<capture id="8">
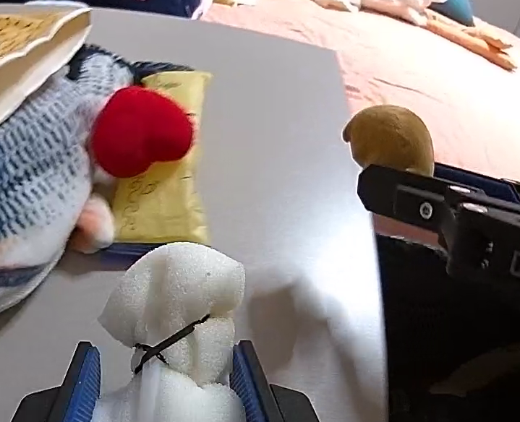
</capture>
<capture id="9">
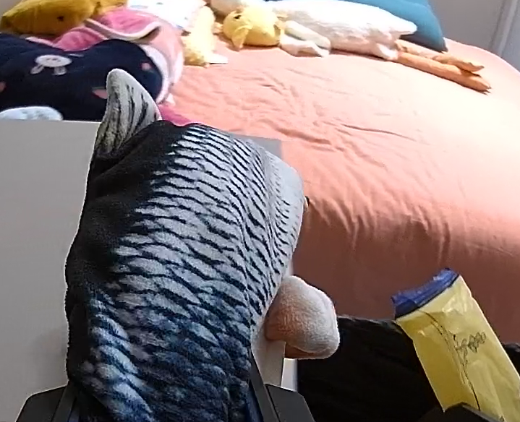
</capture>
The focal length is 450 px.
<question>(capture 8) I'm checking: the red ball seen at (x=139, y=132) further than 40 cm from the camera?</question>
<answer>No</answer>
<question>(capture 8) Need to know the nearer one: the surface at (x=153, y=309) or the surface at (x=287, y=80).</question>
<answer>The surface at (x=153, y=309)</answer>
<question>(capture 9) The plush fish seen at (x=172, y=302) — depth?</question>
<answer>9.4 cm</answer>
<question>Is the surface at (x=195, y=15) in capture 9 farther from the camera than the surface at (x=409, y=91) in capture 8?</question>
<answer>Yes</answer>
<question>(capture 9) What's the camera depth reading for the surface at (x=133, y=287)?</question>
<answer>9.3 cm</answer>
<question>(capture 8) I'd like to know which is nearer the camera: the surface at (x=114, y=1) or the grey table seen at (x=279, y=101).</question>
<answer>The grey table seen at (x=279, y=101)</answer>
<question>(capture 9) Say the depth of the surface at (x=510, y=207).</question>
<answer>100.6 cm</answer>
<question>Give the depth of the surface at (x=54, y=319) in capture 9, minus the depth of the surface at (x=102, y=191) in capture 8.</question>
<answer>5.6 cm</answer>
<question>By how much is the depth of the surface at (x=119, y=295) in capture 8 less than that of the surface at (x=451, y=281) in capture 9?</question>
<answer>6.6 cm</answer>
